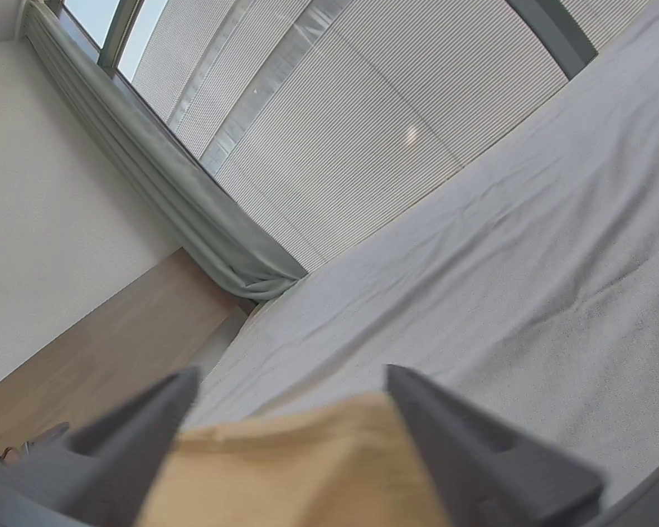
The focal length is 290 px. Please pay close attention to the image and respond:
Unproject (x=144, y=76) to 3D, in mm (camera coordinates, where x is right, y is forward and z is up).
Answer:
(-938, 1092, 944)

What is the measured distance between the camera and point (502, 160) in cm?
63.3

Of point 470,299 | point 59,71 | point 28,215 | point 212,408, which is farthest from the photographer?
point 59,71

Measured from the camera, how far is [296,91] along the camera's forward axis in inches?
38.21

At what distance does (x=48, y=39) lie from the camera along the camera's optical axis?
2.849 feet

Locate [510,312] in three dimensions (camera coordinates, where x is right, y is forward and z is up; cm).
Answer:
(20.8, 31.0, -6.1)

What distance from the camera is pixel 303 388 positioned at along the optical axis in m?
0.512

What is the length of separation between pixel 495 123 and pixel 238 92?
3.276 feet

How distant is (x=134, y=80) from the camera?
3.687ft

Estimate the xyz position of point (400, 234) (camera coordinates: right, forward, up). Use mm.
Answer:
(200, 809, 78)

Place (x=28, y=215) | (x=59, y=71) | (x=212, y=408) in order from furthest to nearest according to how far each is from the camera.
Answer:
(x=59, y=71) > (x=28, y=215) > (x=212, y=408)

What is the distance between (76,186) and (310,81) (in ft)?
3.970

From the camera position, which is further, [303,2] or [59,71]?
[59,71]

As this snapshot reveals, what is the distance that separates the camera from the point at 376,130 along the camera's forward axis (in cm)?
96.8

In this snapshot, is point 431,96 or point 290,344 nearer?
point 290,344

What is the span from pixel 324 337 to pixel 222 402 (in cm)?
35.4

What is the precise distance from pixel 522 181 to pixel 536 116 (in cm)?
34.6

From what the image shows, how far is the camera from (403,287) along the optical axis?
55.7 centimetres

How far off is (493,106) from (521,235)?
2.234 ft

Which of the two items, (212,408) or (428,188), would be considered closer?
(212,408)

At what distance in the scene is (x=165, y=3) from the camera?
0.873m

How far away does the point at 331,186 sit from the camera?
1125mm

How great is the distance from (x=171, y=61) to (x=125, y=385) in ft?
4.634
